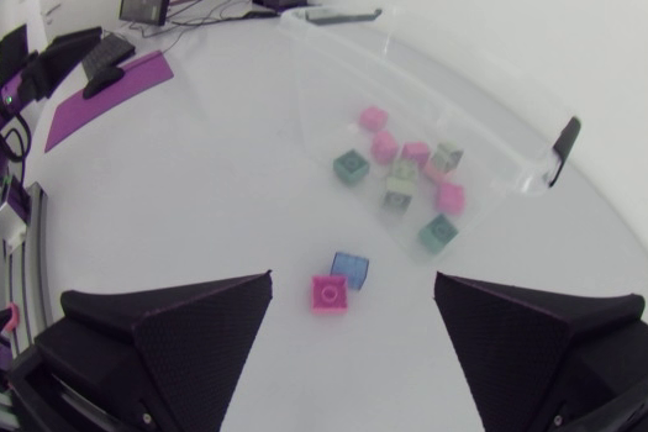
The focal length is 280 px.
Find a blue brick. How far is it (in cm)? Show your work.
Location: (349, 265)
Endpoints: (332, 267), (366, 275)
Span in the image = sqrt((366 - 332)^2 + (275 - 267)^2) = 35 px
Real span: about 3.0 cm
Depth = focal length * real span / span in the image = 280 * 3.0 / 35 = 24.0 cm
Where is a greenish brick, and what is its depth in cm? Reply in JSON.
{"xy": [352, 167], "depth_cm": 30.3}
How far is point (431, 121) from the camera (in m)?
0.17
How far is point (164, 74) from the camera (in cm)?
45.5
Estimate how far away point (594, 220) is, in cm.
38.6
